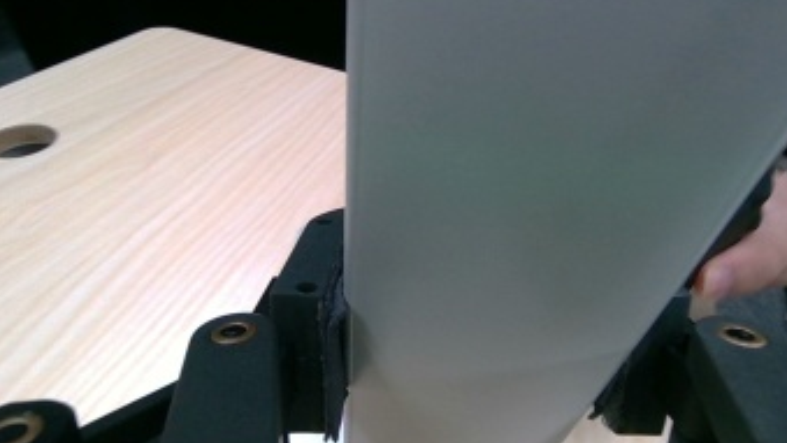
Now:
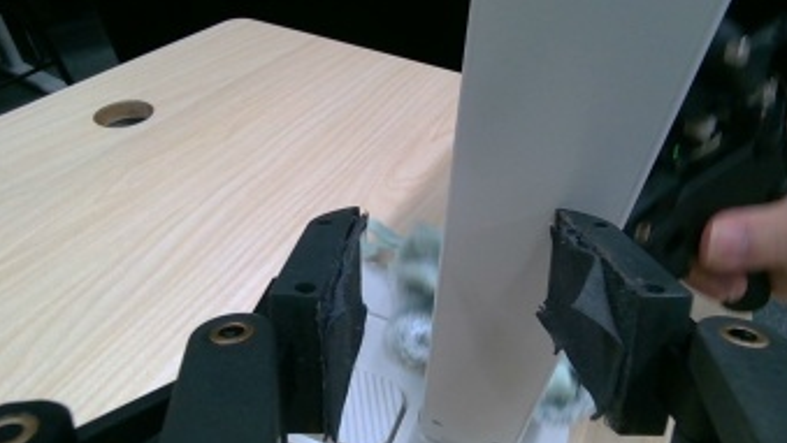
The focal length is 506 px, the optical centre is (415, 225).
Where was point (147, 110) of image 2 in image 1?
[49, 135]
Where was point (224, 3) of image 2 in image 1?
[145, 9]
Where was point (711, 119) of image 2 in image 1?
hidden
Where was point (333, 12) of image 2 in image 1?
[266, 18]
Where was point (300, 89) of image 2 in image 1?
[231, 108]
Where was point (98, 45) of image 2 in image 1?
[4, 48]
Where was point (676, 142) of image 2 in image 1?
hidden
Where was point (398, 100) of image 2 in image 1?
[340, 119]
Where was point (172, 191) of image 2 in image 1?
[79, 235]
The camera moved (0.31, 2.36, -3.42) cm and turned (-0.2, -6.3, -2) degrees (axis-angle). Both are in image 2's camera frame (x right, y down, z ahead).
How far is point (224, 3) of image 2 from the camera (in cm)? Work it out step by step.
Match in image 1: (145, 9)
Lens distortion: small
Without the rotation = (145, 9) rotated by (0.2, 6.3, 2) degrees = (220, 10)
Disparity in y = 10 - 3 = 7 px, too small to triangulate
Estimated depth: about 131.3 cm
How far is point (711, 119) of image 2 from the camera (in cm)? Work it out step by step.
Match in image 1: hidden, so can't triangulate
Estimated depth: about 18.8 cm
